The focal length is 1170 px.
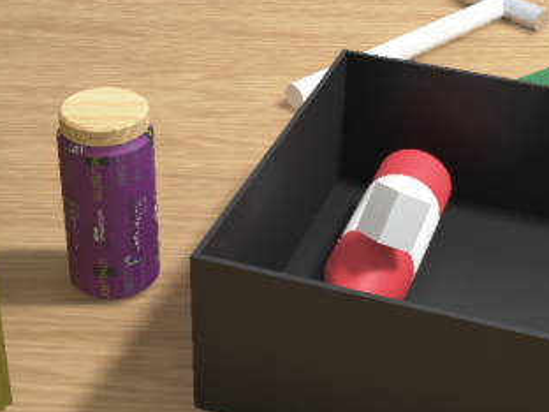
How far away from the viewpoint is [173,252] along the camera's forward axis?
905mm

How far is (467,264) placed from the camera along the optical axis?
0.889m

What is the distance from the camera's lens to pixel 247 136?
3.451 ft

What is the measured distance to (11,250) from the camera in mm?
906

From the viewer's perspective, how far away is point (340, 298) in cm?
67.5

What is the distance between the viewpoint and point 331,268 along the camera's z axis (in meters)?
0.810

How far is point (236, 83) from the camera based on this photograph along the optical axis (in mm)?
1136

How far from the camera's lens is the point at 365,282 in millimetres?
789

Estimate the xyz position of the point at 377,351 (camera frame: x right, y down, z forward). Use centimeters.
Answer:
(6.0, 8.5, 68.6)

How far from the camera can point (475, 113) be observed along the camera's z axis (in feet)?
3.005
